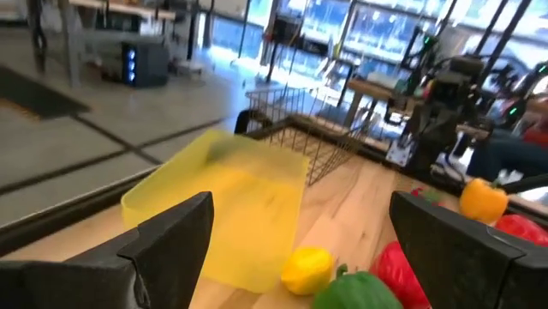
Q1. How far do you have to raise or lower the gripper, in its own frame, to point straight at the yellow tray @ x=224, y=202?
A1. In the tool frame, the vertical correction needed to align with the yellow tray @ x=224, y=202 is 6.2 inches down.

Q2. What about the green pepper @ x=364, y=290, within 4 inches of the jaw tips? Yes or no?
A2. No.

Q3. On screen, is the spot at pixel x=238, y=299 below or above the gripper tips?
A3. The spot at pixel x=238, y=299 appears below the gripper tips in the image.

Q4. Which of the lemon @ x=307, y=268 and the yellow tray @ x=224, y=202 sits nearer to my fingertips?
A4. Of the lemon @ x=307, y=268 and the yellow tray @ x=224, y=202, the fingers are closer to the lemon.

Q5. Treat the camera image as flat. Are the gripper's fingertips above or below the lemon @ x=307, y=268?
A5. The gripper's fingertips appear above the lemon @ x=307, y=268 in the camera image.

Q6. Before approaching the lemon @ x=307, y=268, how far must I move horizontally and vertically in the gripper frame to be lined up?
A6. To line the gripper up with the lemon @ x=307, y=268 in its own frame, it should move 0.9 inches right and 6.2 inches down.

